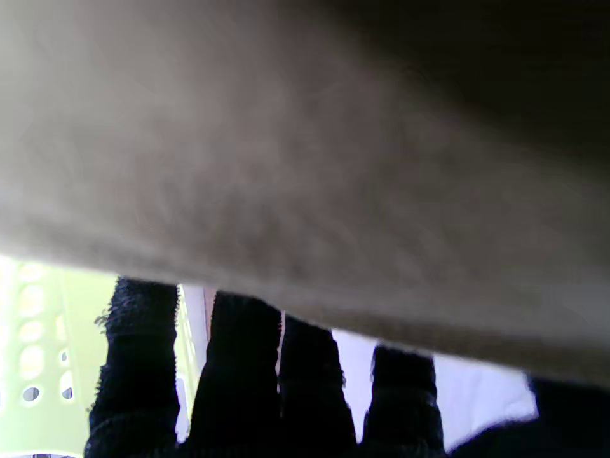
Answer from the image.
**Question:** The spot at pixel (41, 364) — depth in centimetres?
**Answer:** 19.9

**Question:** How far is the spot at pixel (190, 349) from where the picture was taken in centimetres?
**Answer:** 28.2

**Question:** Quick one: depth of the spot at pixel (63, 303) in centimetres?
**Answer:** 21.2

**Question:** Determine the distance from the spot at pixel (63, 303) to the spot at pixel (33, 364). Give it in centimetres.
**Answer:** 3.6

**Question:** please estimate depth for the spot at pixel (33, 364)
Give it in centimetres.
**Answer:** 19.7

